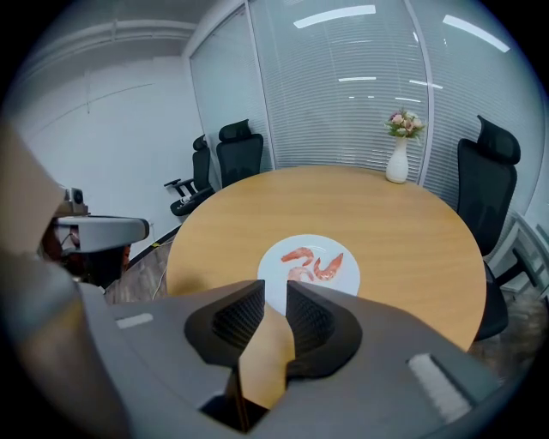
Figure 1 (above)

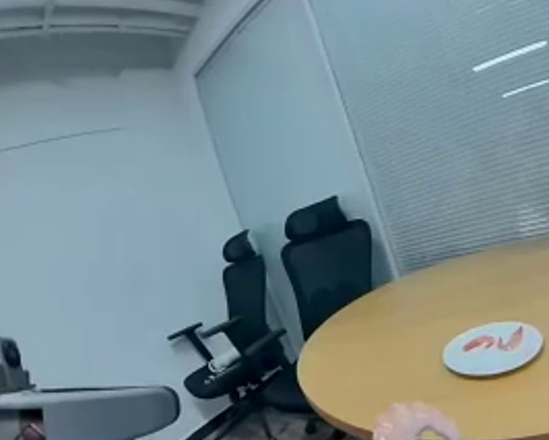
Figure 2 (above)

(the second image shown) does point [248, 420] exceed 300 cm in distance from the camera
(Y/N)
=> N
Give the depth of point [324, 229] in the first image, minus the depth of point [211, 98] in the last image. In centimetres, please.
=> -198.6 cm
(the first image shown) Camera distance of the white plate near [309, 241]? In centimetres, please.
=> 23.5 cm
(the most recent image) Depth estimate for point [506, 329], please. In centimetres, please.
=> 36.2 cm
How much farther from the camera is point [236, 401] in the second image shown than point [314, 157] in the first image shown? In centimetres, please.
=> 88.7 cm
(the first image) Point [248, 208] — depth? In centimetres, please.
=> 40.4 cm
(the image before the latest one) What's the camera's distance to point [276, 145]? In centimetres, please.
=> 97.6 cm
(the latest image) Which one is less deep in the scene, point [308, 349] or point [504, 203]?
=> point [308, 349]
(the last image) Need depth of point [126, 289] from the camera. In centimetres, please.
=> 193.7 cm
